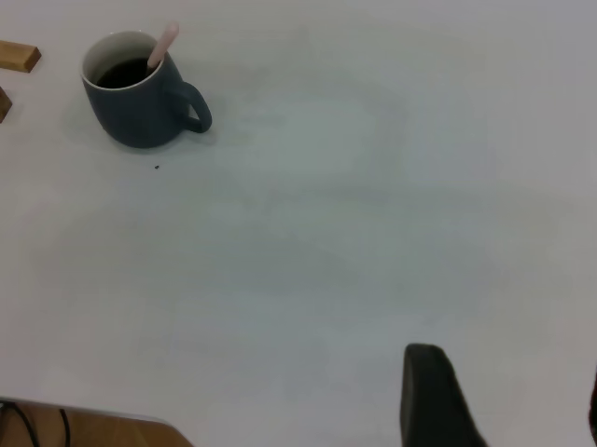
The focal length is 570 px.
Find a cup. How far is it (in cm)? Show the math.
Location: (140, 116)
Edge pixels: (95, 114), (179, 72)
Apparent size = sqrt((179 - 95)^2 + (114 - 72)^2) = 94 px
Real size ≈ 8.0 cm
Depth = focal length * real size / apparent size = 570 * 8.0 / 94 = 48.5 cm
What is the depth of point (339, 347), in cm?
43.3
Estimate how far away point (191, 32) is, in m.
0.596
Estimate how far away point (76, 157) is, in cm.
52.4
